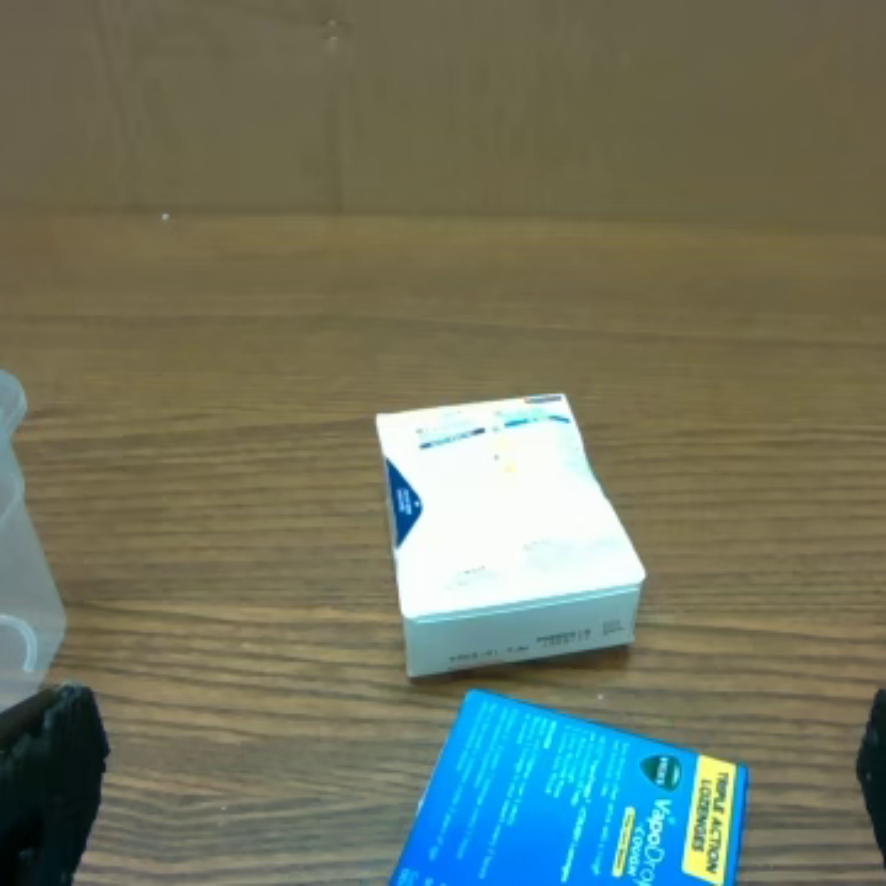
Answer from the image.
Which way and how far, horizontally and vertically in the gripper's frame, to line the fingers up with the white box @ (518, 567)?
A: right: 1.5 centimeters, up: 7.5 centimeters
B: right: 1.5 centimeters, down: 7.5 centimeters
B

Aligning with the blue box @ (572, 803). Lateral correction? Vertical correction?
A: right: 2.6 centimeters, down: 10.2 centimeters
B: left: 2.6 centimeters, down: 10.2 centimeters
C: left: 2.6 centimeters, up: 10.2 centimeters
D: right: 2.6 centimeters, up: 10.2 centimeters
A

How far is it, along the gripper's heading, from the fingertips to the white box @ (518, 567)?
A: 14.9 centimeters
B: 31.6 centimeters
A

